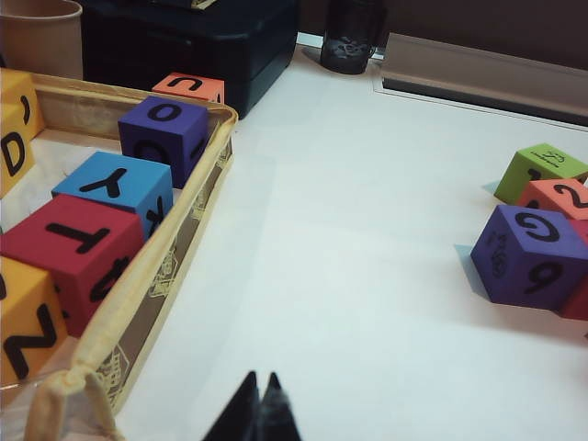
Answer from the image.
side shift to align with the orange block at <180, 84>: left 10.4 cm
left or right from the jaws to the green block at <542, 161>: right
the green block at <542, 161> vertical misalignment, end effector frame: down 5.5 cm
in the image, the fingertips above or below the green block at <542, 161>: below
